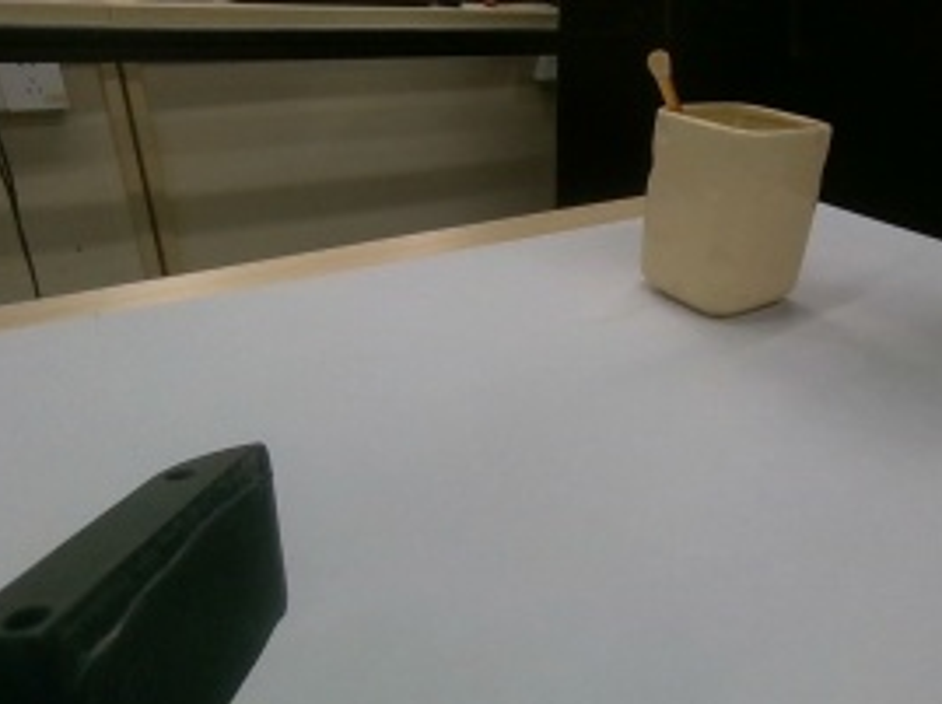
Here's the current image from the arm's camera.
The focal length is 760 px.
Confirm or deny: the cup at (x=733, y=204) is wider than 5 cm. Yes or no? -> yes
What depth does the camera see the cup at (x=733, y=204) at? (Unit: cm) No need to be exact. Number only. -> 42
